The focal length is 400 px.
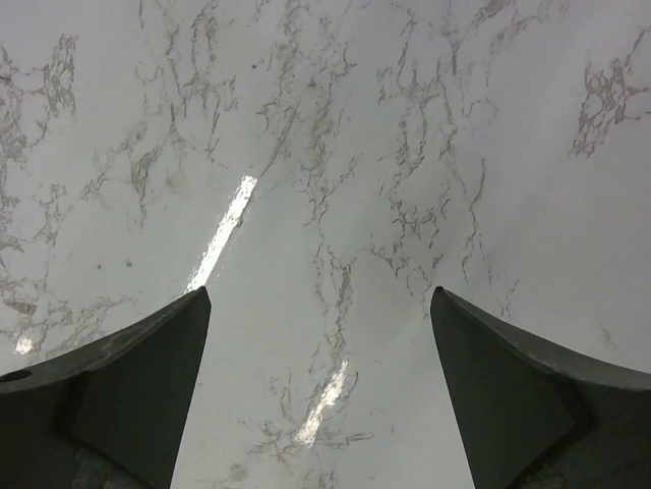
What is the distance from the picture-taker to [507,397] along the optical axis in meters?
0.09

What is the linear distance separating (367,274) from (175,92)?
0.16 metres

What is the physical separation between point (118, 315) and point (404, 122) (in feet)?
0.74

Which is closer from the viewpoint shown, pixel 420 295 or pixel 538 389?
pixel 538 389

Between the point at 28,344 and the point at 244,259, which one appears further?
the point at 28,344

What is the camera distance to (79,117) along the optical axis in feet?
0.84

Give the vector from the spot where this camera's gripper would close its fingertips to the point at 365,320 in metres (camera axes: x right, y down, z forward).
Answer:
(0.028, 0.025, 0.096)

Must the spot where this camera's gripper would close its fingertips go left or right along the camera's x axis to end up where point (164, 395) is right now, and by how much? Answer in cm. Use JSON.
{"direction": "left", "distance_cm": 4.2}

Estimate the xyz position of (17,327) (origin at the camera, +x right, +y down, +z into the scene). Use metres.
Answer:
(-0.221, 0.059, 0.284)

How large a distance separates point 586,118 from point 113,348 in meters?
0.24

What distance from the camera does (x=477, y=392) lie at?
0.351 feet

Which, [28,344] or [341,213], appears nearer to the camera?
[341,213]

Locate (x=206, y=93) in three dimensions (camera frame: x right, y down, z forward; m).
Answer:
(-0.071, -0.093, 0.243)

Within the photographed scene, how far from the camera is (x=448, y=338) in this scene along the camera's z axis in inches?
5.23

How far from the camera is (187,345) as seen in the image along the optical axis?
127mm

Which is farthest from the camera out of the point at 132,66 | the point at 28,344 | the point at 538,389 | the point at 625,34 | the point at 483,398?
the point at 28,344

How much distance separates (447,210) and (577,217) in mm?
71

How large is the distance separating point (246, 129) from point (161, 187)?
68mm

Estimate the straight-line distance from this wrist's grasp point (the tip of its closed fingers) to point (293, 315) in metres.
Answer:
0.11

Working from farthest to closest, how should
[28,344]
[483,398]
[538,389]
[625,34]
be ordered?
[28,344] → [625,34] → [483,398] → [538,389]

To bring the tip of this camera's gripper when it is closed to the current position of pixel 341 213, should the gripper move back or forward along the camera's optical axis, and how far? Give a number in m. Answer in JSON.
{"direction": "forward", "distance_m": 0.091}

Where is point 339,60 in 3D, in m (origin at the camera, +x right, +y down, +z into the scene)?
(0.009, -0.107, 0.229)

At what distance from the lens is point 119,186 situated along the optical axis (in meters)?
0.26

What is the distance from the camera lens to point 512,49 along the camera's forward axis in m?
0.21

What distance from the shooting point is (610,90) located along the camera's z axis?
21.0 cm

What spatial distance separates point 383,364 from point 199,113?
0.632ft

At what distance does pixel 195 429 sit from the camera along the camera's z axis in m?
0.27
